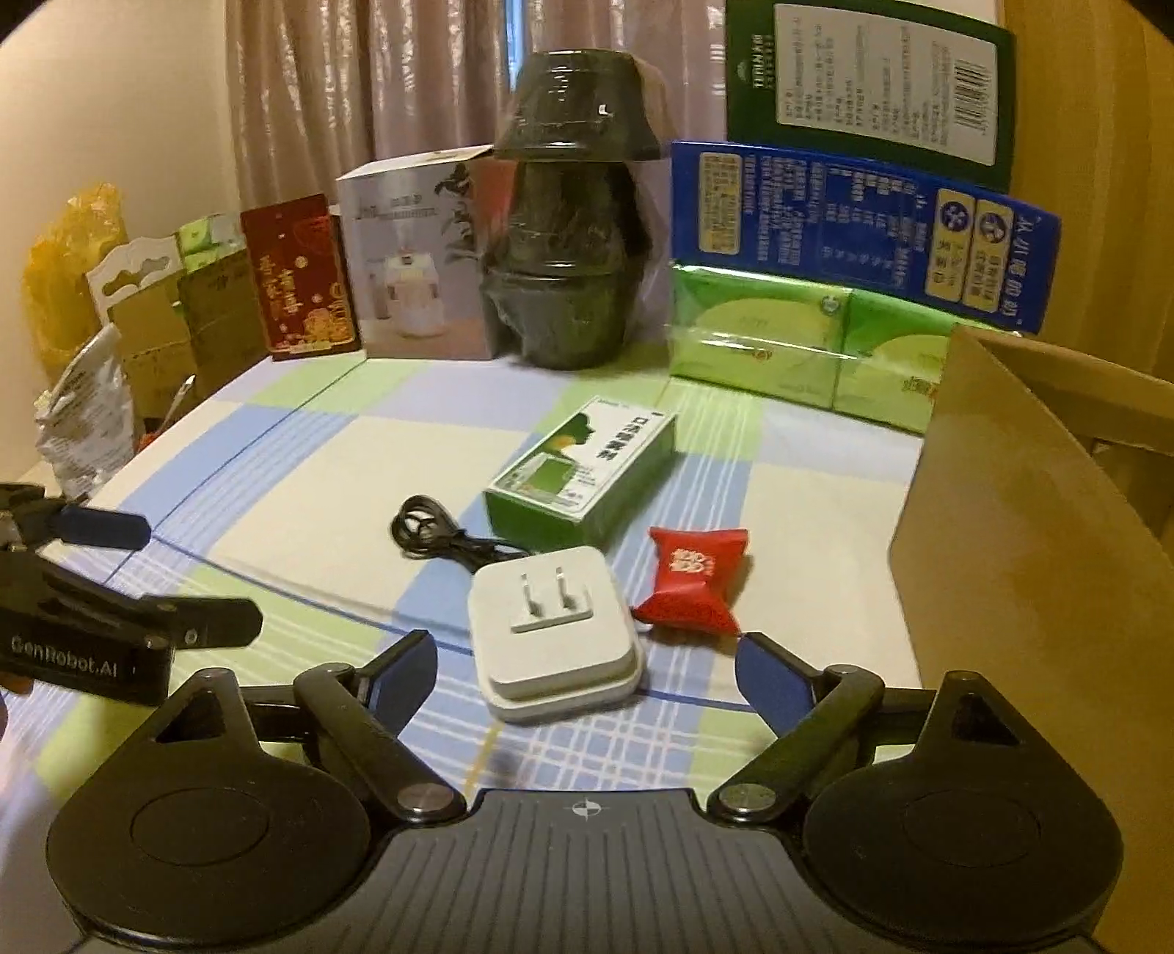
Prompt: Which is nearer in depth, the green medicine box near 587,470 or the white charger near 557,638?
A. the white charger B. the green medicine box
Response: A. the white charger

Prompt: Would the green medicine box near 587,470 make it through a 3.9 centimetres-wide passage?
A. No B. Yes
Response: A. No

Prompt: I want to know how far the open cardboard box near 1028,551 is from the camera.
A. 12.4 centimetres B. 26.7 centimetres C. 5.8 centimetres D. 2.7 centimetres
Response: A. 12.4 centimetres

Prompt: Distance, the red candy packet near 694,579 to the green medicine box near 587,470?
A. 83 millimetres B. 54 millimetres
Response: A. 83 millimetres

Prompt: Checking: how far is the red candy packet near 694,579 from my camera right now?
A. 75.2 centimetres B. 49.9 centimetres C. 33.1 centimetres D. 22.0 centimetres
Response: D. 22.0 centimetres

